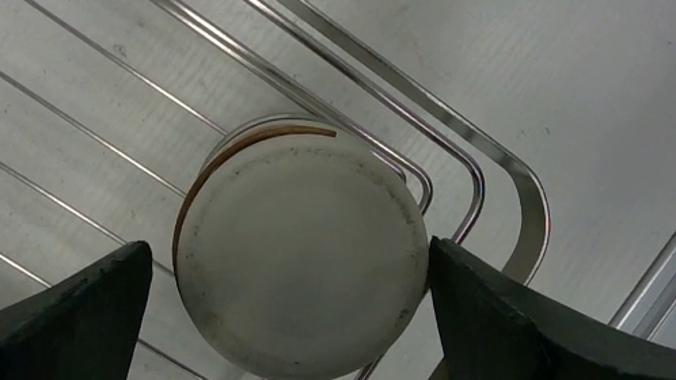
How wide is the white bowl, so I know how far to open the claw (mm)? About 66 millimetres
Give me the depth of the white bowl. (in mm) About 131 millimetres
